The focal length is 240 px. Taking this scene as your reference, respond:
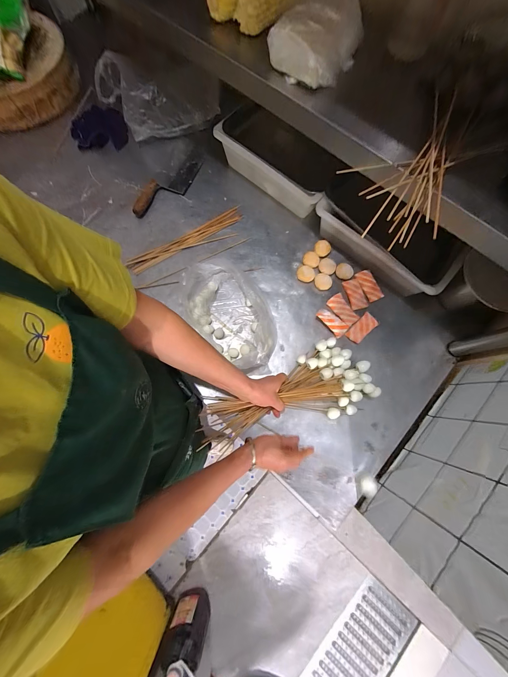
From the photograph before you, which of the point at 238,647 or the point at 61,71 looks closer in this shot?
the point at 61,71

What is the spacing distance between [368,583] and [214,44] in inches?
68.31

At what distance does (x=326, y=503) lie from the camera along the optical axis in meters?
0.49

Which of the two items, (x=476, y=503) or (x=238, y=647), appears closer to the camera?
(x=476, y=503)

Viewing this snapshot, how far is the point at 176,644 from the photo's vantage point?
77.2 cm

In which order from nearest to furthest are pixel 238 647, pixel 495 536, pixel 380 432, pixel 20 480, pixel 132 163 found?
pixel 20 480
pixel 495 536
pixel 380 432
pixel 132 163
pixel 238 647

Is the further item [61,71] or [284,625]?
[284,625]

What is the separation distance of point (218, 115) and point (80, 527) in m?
0.83

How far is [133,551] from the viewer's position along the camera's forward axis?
0.28m

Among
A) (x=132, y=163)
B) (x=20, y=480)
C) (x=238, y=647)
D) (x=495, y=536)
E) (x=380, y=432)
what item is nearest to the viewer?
(x=20, y=480)

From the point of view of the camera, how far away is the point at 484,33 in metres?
0.34

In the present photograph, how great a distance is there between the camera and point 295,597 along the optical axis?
101.8 cm

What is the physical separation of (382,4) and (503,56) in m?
0.21

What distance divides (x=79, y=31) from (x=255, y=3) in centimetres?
55.3

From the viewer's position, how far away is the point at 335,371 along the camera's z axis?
54.6cm

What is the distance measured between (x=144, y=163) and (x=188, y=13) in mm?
313

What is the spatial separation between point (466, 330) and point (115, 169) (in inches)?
39.12

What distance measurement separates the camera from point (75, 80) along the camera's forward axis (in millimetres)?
612

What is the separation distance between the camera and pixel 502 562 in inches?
10.15

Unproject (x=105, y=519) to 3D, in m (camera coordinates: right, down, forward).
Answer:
(-0.142, 0.174, 0.231)

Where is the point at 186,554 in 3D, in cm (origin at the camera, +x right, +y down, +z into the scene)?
(-28.0, 90.6, 100.7)

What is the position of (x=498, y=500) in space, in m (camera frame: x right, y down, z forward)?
(0.309, 0.204, 0.304)

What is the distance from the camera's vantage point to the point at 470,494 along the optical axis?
1.110 ft
